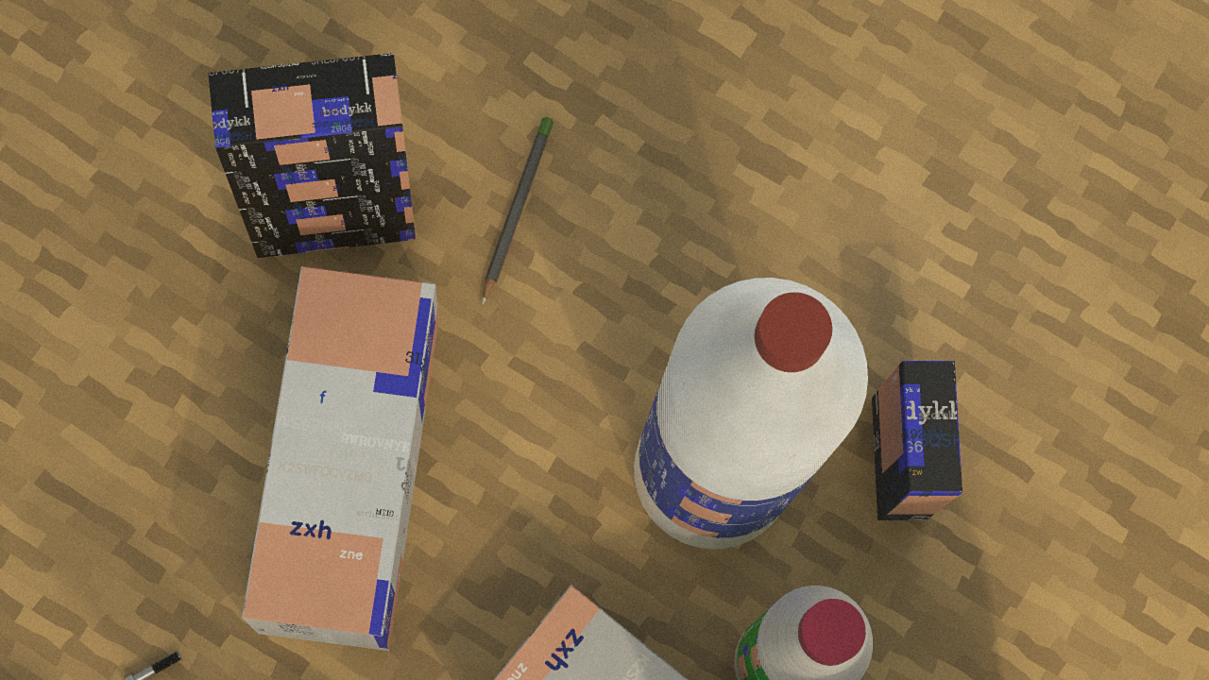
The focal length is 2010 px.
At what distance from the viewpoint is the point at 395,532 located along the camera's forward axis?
102.3cm

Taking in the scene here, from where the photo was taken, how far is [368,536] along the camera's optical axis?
1021 mm

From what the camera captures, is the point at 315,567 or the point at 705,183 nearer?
the point at 315,567

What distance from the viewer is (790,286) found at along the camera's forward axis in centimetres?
89.0

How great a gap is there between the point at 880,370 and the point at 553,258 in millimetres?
196

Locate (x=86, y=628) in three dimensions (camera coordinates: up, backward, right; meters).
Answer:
(-0.154, -1.077, -0.277)

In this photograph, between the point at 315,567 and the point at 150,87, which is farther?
the point at 150,87

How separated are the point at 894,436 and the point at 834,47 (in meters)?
0.253

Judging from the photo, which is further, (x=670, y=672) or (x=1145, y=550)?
(x=1145, y=550)

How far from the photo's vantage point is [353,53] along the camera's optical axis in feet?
3.832

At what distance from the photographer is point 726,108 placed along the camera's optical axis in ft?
3.847

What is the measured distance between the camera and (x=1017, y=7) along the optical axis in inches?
47.20

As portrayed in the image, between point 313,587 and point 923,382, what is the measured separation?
13.01 inches

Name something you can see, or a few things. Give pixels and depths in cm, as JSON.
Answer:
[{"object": "pencil", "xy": [517, 206], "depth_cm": 114.3}, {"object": "bottle", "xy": [748, 410], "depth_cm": 85.7}]

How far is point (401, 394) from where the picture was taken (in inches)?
40.98

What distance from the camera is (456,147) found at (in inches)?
45.55

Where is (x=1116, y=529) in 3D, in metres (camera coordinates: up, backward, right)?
(-0.106, -1.123, 0.286)

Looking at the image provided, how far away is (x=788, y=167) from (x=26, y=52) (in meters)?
0.443
